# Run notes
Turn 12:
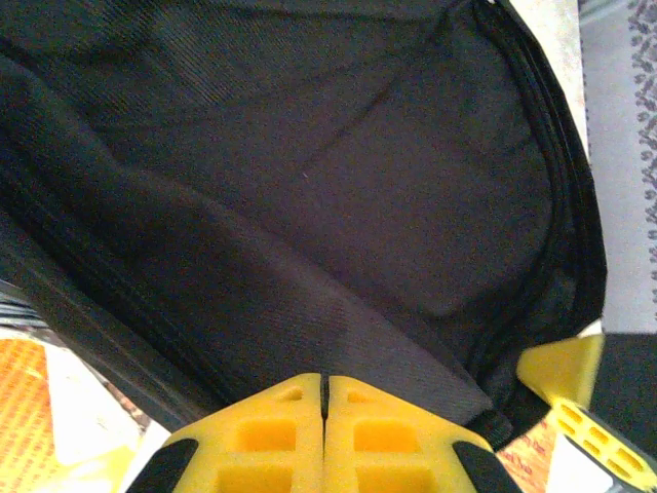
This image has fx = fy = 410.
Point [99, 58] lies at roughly 0.17 m from the camera.
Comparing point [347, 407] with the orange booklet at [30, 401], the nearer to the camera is point [347, 407].
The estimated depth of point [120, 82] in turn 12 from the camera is 0.17 m.
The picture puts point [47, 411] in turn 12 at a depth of 0.18 m.
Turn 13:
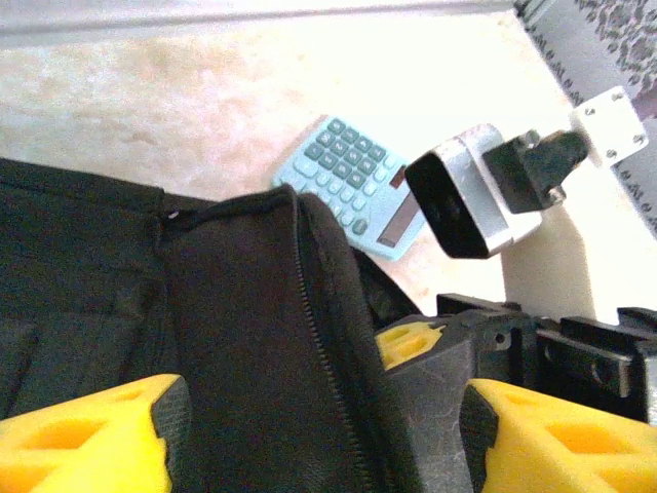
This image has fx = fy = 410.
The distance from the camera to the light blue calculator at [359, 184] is 0.40 m.
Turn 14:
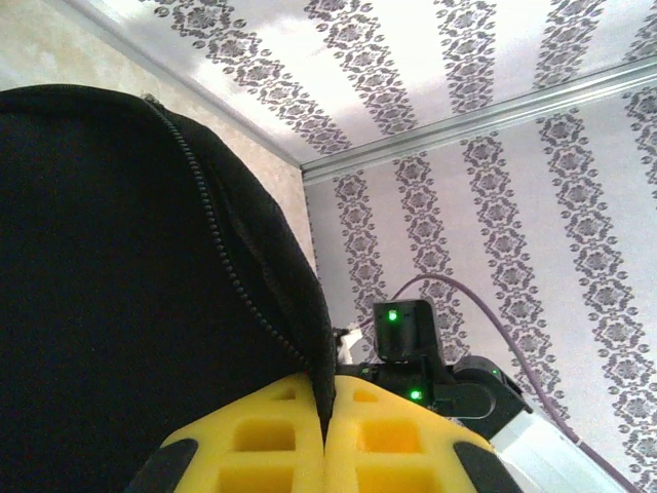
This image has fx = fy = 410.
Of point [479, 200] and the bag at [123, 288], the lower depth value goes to the bag at [123, 288].
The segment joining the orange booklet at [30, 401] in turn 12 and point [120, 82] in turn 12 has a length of 0.15 m.
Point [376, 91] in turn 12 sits 0.26 m from the camera.
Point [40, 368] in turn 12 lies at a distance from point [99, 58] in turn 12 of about 0.14 m.
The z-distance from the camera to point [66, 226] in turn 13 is 0.24 m.
